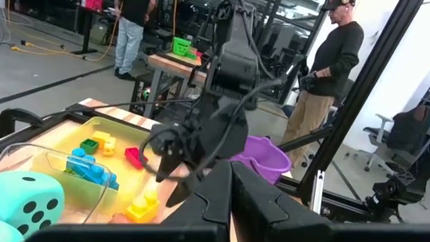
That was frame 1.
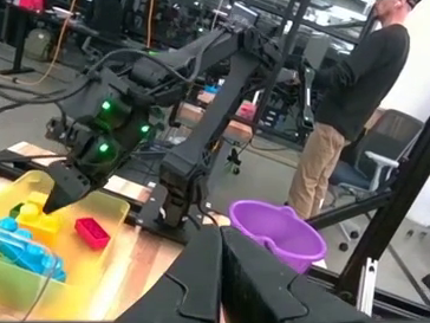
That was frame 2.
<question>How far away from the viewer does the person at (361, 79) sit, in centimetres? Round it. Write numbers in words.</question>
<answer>Two hundred four centimetres</answer>
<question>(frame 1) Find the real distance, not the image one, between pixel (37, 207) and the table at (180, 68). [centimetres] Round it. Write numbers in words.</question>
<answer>One hundred sixty-five centimetres</answer>
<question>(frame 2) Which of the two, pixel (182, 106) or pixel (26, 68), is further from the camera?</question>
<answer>Pixel (26, 68)</answer>
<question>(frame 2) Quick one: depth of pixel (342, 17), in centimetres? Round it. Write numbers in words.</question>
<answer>Four hundred twelve centimetres</answer>
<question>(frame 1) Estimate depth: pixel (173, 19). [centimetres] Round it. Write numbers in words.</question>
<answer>Four hundred fifteen centimetres</answer>
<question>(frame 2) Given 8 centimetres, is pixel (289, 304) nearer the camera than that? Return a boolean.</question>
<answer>True</answer>
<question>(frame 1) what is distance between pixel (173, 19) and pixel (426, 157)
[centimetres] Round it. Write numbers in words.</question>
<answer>Four hundred eight centimetres</answer>
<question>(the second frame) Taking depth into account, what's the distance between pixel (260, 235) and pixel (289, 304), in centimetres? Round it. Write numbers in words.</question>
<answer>Sixty-five centimetres</answer>
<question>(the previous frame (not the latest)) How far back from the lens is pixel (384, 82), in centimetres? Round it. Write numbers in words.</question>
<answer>Three hundred sixty-four centimetres</answer>
